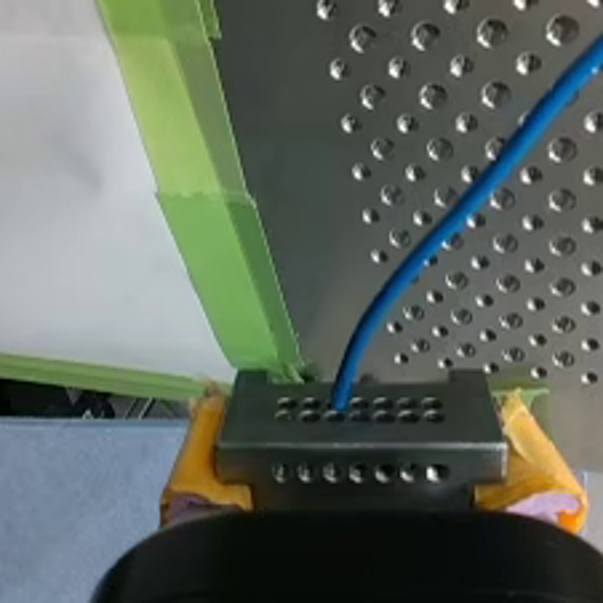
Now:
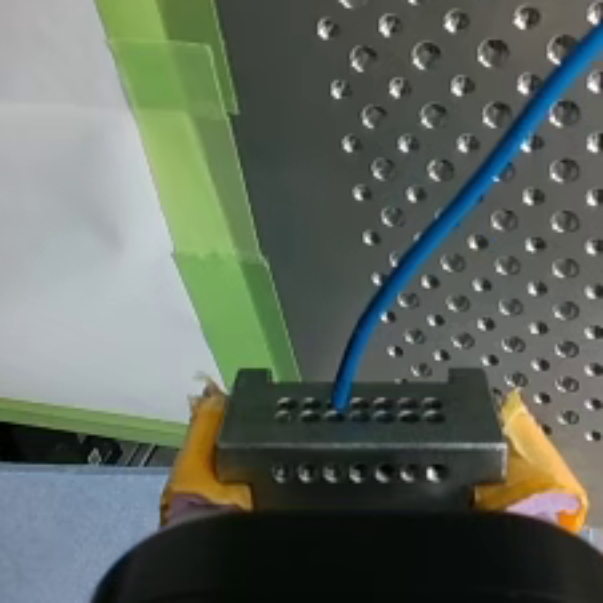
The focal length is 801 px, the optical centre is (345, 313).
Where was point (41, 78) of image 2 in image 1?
[14, 6]
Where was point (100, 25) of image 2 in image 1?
out of view
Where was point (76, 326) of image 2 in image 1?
[59, 274]
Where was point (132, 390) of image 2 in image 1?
[119, 341]
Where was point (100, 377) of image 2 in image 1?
[86, 327]
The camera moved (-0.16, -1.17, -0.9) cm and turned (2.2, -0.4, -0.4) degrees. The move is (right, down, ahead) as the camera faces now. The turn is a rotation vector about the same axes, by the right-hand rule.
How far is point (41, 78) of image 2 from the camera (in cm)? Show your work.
In image 1: (14, 6)
Lens distortion: small
Without the rotation = (14, 6) rotated by (-2.2, 0.4, 0.4) degrees = (27, 39)
Parallax in y = 39 - 78 = -39 px
Pixels from centre = 39 - 313 = -274 px
Depth = (focal length · move down - pixels from centre · move ahead) / parallax = (801 · (-1.17) - (-274) · (-0.9)) / (-39) = (-937.17 - 246.6) / (-39) = -1183.77 / (-39) = 30.4 cm
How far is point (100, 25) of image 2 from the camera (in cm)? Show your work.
In image 1: out of view, so can't triangulate
Depth by eye ≈ 27.6 cm
